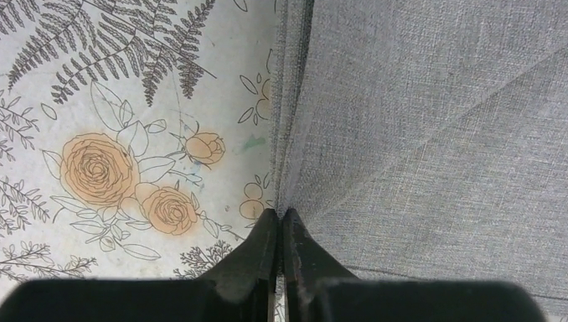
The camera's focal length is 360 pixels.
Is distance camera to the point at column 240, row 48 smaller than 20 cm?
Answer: Yep
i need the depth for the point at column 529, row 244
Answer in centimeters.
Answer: About 18.4 cm
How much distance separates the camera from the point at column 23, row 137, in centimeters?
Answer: About 17.8 cm
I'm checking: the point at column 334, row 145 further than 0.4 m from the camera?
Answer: Nope
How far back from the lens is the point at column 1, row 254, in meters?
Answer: About 0.197 m
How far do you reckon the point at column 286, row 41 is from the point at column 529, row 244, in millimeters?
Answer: About 159 mm
